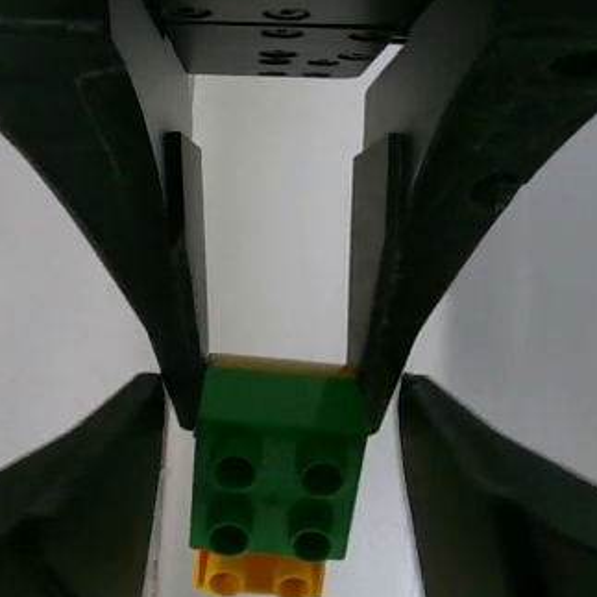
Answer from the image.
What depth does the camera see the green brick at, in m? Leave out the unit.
0.136

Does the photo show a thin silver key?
no

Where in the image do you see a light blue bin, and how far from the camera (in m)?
not in frame

